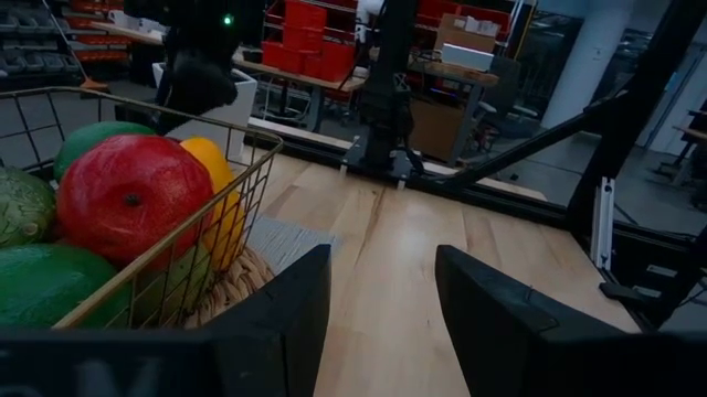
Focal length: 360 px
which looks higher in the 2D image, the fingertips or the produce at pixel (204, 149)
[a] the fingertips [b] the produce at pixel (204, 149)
[b] the produce at pixel (204, 149)
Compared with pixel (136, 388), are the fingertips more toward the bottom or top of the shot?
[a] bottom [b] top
[b] top
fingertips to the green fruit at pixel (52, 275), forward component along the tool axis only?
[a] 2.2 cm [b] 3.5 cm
[b] 3.5 cm
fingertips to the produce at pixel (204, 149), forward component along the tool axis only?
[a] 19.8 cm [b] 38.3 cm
[a] 19.8 cm
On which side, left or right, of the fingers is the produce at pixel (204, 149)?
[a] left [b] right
[a] left
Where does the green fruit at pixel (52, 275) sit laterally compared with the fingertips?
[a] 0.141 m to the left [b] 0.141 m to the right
[a] 0.141 m to the left
